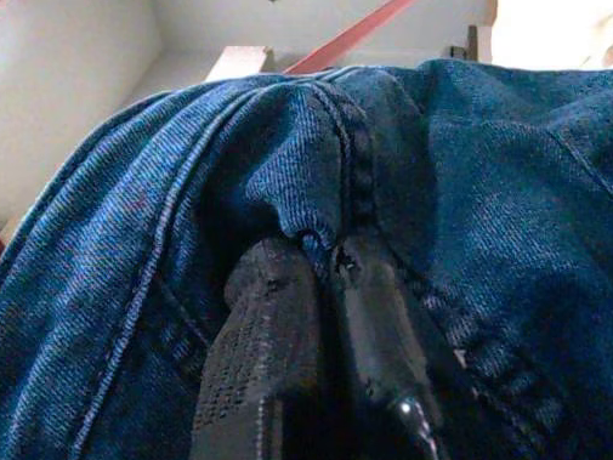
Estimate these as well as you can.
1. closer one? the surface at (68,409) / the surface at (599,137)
The surface at (68,409)
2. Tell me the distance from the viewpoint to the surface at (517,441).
Approx. 82 mm
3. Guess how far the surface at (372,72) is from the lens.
Approx. 131 mm
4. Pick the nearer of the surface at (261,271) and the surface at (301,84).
The surface at (261,271)
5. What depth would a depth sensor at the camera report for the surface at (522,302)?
Approx. 90 mm
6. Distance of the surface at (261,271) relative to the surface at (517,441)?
Approx. 50 mm
